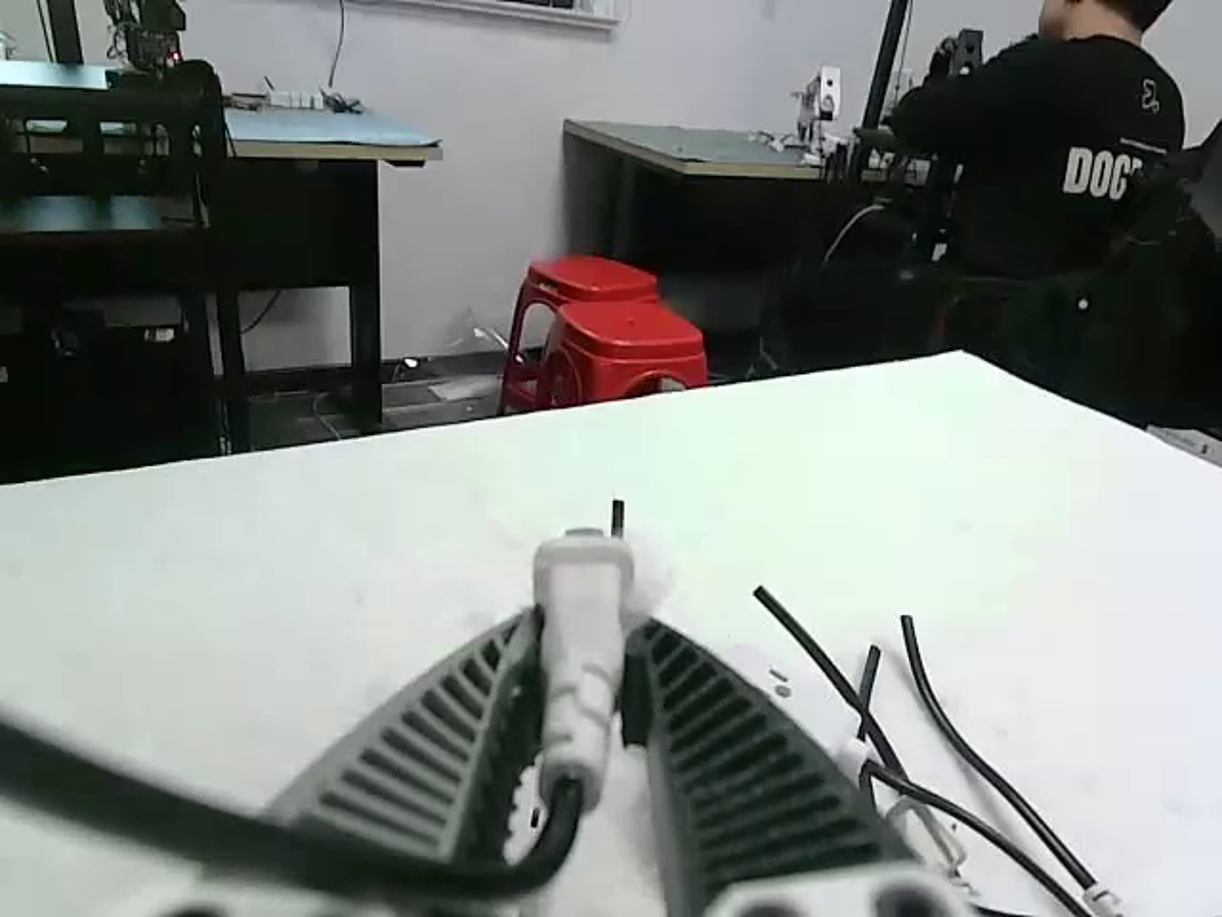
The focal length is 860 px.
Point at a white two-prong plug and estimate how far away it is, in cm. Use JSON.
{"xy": [581, 627], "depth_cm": 12.1}
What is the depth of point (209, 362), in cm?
134.7
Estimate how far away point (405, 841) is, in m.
0.084
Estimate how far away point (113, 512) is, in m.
0.396
